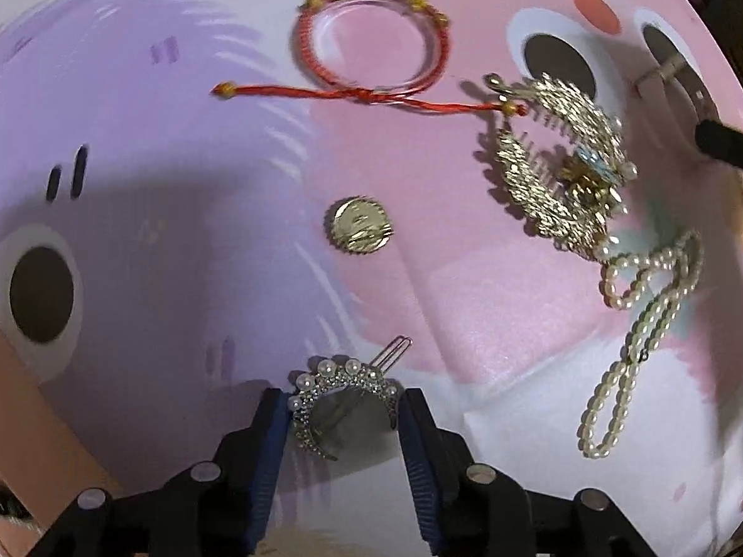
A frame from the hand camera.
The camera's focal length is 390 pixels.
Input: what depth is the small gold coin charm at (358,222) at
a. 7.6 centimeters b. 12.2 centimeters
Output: b. 12.2 centimeters
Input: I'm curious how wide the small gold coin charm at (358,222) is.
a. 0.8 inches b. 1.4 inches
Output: a. 0.8 inches
